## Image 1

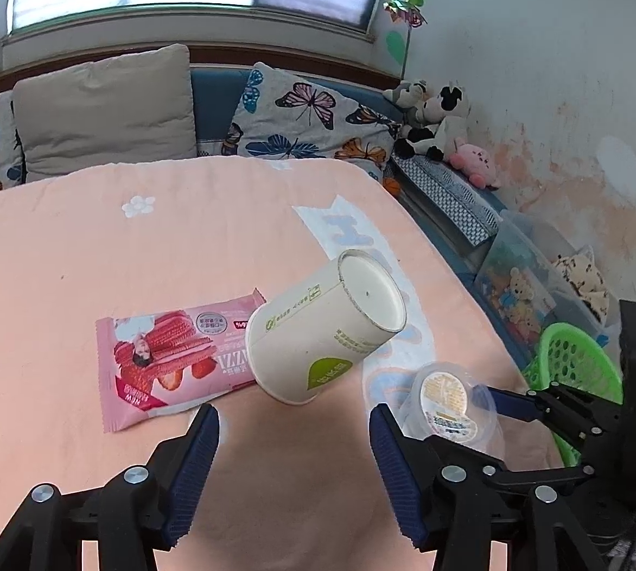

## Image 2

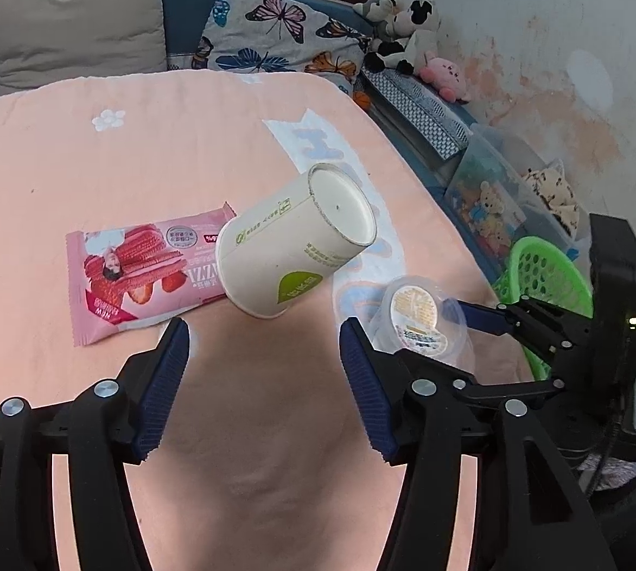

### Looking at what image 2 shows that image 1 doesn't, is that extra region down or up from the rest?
down

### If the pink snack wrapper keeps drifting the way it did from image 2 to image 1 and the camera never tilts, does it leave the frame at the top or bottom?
bottom

